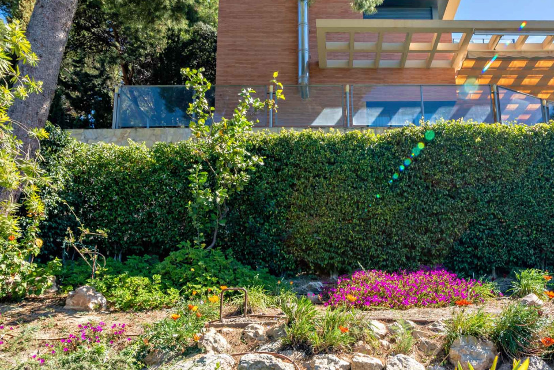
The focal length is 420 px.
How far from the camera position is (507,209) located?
5.93 metres

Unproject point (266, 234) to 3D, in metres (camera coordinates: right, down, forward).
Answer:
(-0.09, 0.79, 6.60)

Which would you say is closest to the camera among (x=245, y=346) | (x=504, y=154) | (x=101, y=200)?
(x=245, y=346)

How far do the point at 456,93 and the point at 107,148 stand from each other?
23.1 feet

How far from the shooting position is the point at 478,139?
6153 millimetres

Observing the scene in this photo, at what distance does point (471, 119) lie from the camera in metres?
8.41

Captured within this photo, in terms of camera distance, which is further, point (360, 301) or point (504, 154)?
point (504, 154)

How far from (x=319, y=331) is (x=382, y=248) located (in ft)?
9.03

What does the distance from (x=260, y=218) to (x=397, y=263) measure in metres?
2.25

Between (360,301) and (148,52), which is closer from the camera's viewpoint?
(360,301)

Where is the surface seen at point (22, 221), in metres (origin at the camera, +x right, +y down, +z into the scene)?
(-3.37, 0.54, 6.43)

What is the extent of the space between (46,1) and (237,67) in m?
7.06

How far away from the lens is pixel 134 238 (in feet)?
22.9

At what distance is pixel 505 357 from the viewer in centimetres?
341

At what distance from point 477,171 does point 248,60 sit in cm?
928

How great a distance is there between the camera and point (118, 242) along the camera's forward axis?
710 cm

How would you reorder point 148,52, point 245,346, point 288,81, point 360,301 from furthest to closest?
point 148,52
point 288,81
point 360,301
point 245,346

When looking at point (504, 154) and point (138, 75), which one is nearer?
point (504, 154)

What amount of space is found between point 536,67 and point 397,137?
30.4 ft

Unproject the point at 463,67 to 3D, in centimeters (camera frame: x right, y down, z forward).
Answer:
(623, -387, 1310)

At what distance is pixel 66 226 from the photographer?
7.22 metres

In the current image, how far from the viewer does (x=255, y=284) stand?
558cm

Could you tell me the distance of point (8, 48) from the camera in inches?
177
